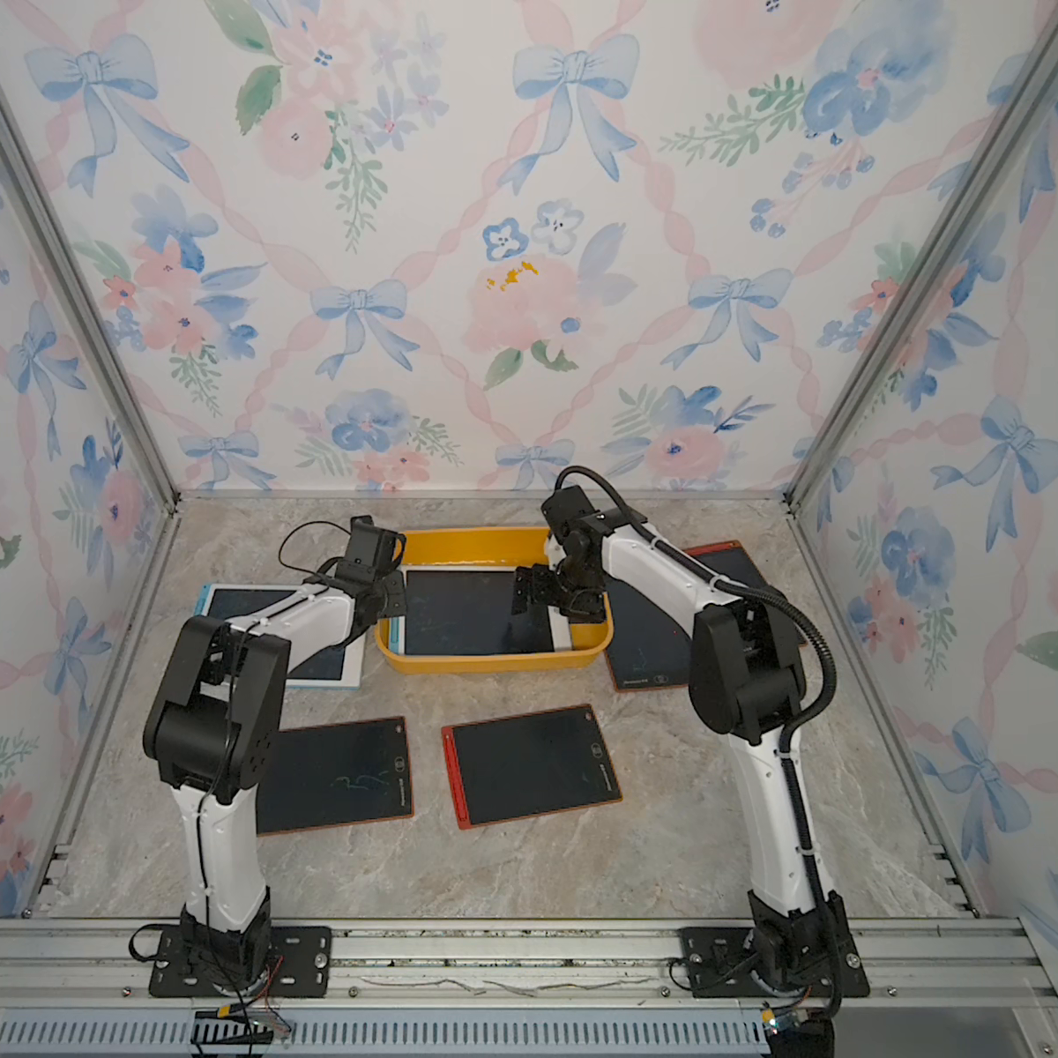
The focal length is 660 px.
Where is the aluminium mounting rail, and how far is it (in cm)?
(381, 966), 76.8 cm
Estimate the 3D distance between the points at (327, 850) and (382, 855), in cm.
7.1
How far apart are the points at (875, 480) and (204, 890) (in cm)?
109.8
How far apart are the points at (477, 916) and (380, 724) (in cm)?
28.9
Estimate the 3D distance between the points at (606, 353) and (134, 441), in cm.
79.8
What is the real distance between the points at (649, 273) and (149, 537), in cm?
95.7
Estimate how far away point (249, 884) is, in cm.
64.3
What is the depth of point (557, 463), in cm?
121.4
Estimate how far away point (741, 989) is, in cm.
73.4
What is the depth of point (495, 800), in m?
0.872
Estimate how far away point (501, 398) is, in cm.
110.4
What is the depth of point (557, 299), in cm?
97.1
